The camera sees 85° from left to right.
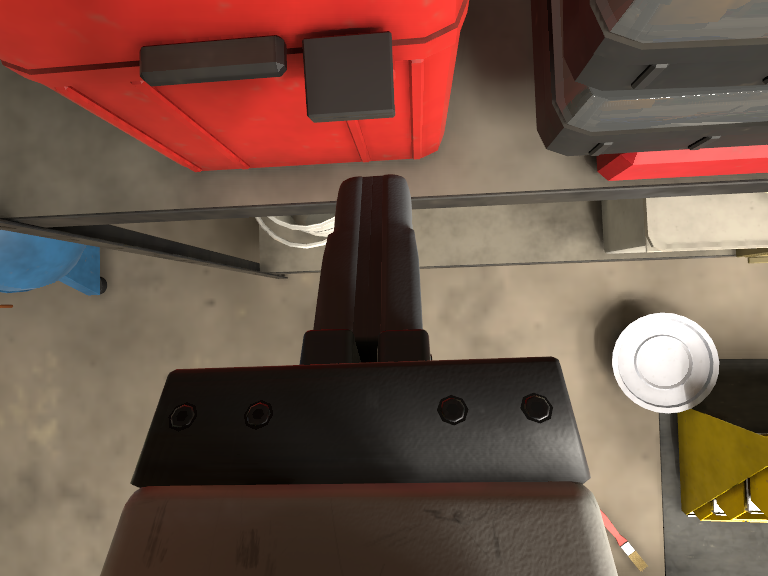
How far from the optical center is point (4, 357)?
127.0 centimetres

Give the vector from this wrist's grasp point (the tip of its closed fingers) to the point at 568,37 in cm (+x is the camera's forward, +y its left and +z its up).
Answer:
(9.4, -10.1, 10.6)

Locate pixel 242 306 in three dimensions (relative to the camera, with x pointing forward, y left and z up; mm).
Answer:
(1216, 413, -54)

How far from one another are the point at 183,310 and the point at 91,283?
0.26 metres

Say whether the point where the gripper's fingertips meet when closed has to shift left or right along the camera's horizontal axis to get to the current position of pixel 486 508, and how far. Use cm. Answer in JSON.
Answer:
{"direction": "right", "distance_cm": 1.6}

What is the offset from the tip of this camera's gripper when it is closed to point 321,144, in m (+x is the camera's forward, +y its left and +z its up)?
(0.193, 0.046, 0.083)

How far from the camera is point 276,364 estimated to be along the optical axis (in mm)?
1202

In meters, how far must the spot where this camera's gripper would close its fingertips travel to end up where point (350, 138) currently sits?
0.20

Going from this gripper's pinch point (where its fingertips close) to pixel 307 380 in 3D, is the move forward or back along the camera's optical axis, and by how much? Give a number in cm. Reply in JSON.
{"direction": "back", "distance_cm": 5.6}

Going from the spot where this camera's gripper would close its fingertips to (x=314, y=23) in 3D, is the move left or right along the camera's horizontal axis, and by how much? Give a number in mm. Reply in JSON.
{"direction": "left", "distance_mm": 28}

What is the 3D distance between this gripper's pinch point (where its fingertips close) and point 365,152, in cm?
22.0

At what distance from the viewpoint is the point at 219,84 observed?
0.23m

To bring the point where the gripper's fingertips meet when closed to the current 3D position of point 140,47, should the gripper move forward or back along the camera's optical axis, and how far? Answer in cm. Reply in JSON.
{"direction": "forward", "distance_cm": 7.0}

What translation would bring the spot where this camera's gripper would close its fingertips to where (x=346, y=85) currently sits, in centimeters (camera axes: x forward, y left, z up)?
(5.9, 1.4, 6.3)

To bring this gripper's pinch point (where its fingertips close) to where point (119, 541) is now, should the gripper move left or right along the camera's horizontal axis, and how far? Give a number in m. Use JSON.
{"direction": "left", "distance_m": 0.035}

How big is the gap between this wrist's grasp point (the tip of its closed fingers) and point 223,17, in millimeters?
123

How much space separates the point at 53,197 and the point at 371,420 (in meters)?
0.45

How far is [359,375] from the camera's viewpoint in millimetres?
71

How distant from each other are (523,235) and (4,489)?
1.67 meters

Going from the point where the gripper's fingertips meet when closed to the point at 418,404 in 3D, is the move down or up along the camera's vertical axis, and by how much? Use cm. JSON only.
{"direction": "down", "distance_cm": 4.6}
